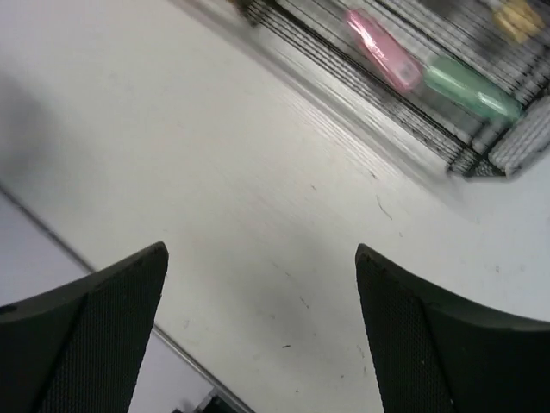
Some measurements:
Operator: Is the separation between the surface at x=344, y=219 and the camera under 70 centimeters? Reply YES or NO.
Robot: YES.
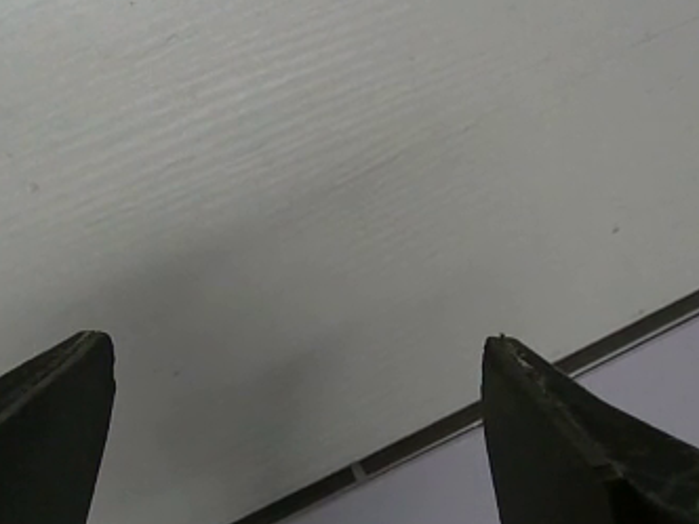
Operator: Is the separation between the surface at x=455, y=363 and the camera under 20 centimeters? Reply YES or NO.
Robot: NO.
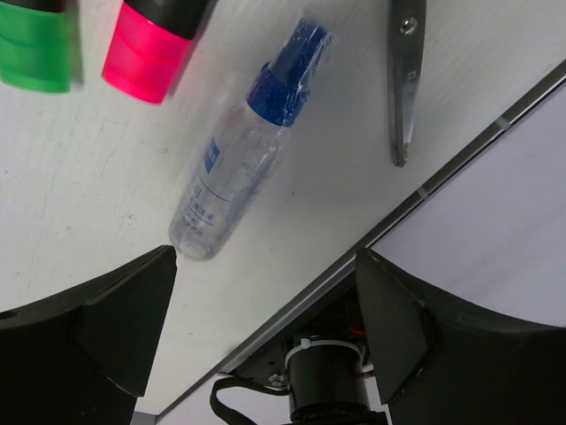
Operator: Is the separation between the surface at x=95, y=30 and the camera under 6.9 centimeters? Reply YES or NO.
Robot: NO.
